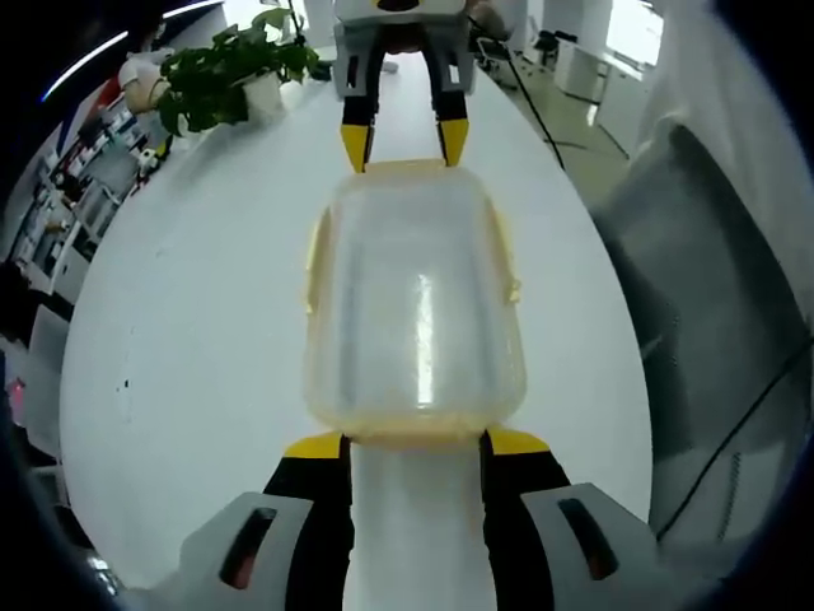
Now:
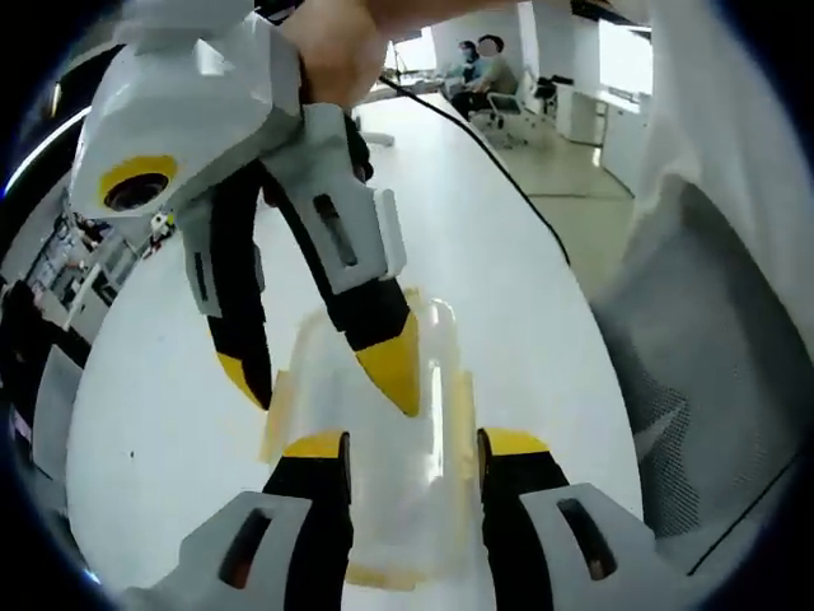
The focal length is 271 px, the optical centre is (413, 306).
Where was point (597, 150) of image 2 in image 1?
[593, 107]
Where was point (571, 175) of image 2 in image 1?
[565, 125]
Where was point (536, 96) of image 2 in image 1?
[536, 47]
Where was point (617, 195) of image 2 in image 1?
[612, 153]
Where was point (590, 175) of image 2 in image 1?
[585, 128]
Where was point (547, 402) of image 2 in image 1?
[559, 284]
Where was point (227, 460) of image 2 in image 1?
[235, 358]
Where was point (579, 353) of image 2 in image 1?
[583, 249]
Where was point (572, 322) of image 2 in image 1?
[576, 224]
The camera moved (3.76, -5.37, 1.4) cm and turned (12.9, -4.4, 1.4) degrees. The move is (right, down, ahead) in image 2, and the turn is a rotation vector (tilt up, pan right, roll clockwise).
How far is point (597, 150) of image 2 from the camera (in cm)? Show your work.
Same point in image 1: (593, 107)
Lens distortion: too large to triangulate
Depth ≈ 245.0 cm
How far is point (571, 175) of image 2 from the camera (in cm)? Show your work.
Same point in image 1: (565, 125)
Lens distortion: too large to triangulate
Depth ≈ 202.8 cm
